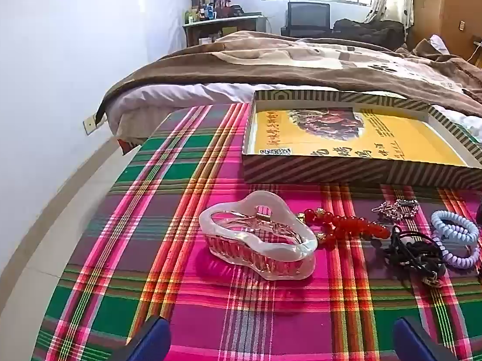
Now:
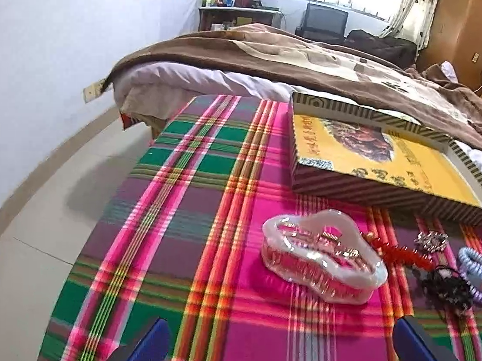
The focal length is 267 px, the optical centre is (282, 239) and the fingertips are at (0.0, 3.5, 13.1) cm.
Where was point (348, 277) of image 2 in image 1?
[269, 250]
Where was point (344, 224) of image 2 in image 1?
[273, 201]
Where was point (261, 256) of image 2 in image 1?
[207, 244]
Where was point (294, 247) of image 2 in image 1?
[223, 230]
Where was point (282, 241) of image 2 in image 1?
[213, 226]
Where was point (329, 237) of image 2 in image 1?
[262, 216]
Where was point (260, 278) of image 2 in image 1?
[205, 264]
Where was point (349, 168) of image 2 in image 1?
[308, 151]
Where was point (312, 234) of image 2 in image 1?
[247, 217]
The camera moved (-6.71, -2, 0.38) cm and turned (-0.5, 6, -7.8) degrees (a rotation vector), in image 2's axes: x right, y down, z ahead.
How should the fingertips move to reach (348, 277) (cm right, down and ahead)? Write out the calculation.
Match in image 1: (269, 250)
Lens distortion: small
Without the rotation = (269, 250) rotated by (0.5, -6, 7.8) degrees = (240, 244)
Parallax in x = 240 - 348 = -108 px
Pixels from centre = 240 - 282 = -42 px
Depth = (focal length * move right - pixels from centre * move ahead) / parallax = (267 * (-6.71) - (-42) * 0.38) / (-108) = (-1791.57 - (-15.96)) / (-108) = -1775.61 / (-108) = 16.4 cm
Right of the camera ~ 4.2 cm
Down from the camera ~ 2.4 cm
From the fingertips = (right, down, depth) - fingertips = (4.2, 2.4, 16.4) - (0.0, 3.5, 13.1) = (4.2, -1.1, 3.3) cm
If I closed now, would that point be between the fingertips? no
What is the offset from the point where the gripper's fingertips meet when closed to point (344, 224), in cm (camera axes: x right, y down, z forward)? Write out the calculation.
Match in image 1: (273, 201)
Lens distortion: small
Without the rotation = (273, 201) rotated by (0.5, -6, 7.8) degrees = (250, 196)
Parallax in x = 250 - 344 = -94 px
Pixels from centre = 250 - 282 = -32 px
Depth = (focal length * move right - pixels from centre * move ahead) / parallax = (267 * (-6.71) - (-32) * 0.38) / (-94) = (-1791.57 - (-12.16)) / (-94) = -1779.41 / (-94) = 18.9 cm
Right of the camera = (x - centre x) * depth / focal length = (344 - 282) * 18.9 / 267 = 4.4 cm
Down from the camera = (y - centre y) * depth / focal length = (224 - 239) * 18.9 / 267 = -1.1 cm
From the fingertips = (right, down, depth) - fingertips = (4.4, -1.1, 18.9) - (0.0, 3.5, 13.1) = (4.4, -4.6, 5.8) cm
If I closed now, would that point be between the fingertips? no
